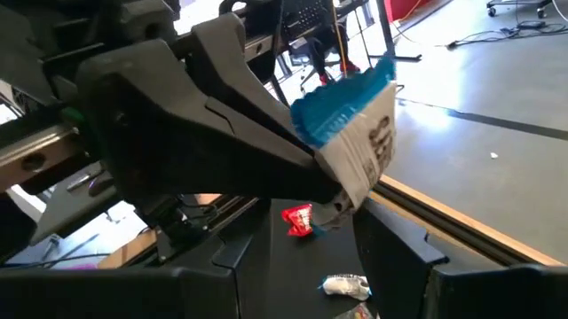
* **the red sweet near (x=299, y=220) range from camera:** 21.6 in.
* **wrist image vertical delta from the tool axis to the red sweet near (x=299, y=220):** Down: 9.7 in.
